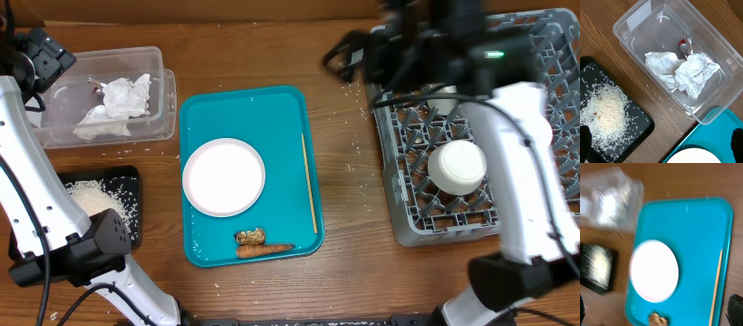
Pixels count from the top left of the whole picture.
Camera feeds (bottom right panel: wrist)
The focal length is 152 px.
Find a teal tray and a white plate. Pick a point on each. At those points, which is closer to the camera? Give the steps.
Teal tray: pixel (694, 223), depth ≈ 41.7 cm
White plate: pixel (654, 271), depth ≈ 47.0 cm
Compare the depths: 41.7 < 47.0
Answer: teal tray
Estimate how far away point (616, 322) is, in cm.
56.4
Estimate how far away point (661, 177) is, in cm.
50.6
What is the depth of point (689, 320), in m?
0.400
